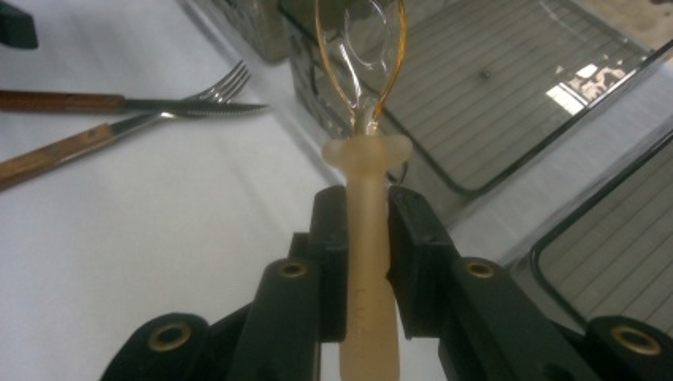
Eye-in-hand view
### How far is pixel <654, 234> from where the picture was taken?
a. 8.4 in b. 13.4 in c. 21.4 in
a. 8.4 in

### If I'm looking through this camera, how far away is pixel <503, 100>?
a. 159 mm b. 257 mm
b. 257 mm

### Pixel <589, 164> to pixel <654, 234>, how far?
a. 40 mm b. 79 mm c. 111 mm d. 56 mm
d. 56 mm

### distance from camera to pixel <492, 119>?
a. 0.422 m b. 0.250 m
b. 0.250 m

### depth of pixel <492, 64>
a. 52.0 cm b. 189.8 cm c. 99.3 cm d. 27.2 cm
d. 27.2 cm

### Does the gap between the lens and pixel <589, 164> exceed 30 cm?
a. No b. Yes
a. No

